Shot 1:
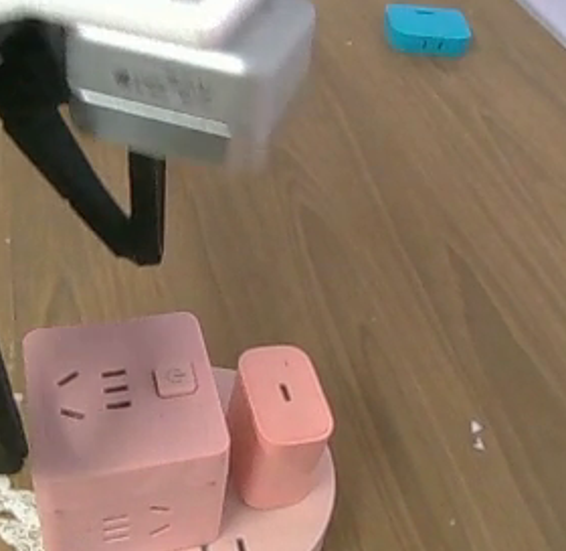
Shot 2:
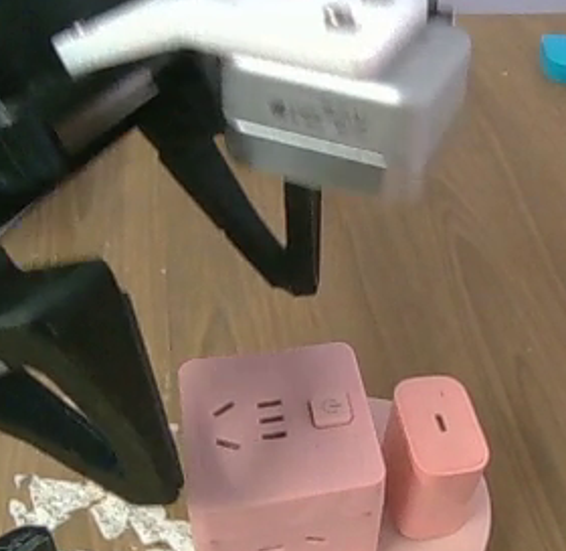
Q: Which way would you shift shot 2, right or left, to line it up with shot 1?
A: left
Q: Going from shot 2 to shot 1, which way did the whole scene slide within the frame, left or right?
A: left
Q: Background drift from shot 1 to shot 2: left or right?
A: right
